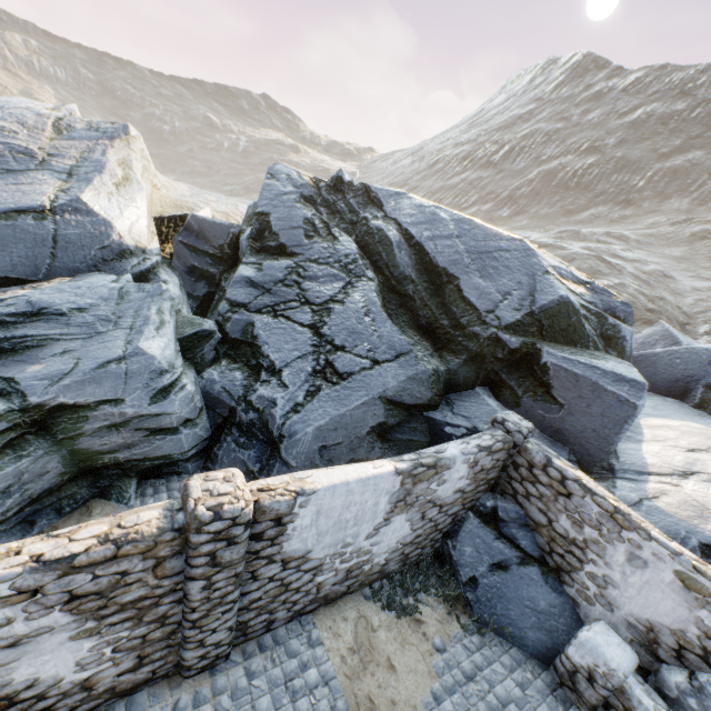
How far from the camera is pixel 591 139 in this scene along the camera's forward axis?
6719cm

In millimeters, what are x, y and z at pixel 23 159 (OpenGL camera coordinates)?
(-10305, 6093, -11047)

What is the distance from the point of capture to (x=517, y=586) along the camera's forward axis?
6.90m

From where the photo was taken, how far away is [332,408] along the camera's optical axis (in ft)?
25.1

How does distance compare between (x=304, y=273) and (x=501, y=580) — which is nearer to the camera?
(x=501, y=580)

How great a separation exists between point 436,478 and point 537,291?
6.86 meters

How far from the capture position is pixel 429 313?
1055 cm

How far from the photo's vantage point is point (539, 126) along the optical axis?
247 feet

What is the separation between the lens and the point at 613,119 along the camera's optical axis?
68250 millimetres

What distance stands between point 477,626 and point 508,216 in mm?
70644

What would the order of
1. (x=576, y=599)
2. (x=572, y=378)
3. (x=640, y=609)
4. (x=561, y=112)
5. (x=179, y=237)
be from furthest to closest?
(x=561, y=112) > (x=179, y=237) > (x=572, y=378) > (x=576, y=599) > (x=640, y=609)

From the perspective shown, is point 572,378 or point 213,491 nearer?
point 213,491

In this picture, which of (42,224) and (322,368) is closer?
(322,368)

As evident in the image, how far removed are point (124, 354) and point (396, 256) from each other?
7.82 metres

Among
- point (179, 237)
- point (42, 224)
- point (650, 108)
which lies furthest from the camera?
point (650, 108)

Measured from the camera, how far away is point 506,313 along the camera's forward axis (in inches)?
384

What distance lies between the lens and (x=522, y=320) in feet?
32.0

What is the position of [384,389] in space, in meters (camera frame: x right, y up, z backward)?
(0.66, -0.76, -8.01)

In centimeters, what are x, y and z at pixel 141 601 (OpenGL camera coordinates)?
(-248, -286, -412)

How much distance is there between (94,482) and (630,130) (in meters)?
90.9

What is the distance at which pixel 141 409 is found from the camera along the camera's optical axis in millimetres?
7020

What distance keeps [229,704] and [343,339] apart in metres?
6.71

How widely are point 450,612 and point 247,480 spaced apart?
16.1 ft
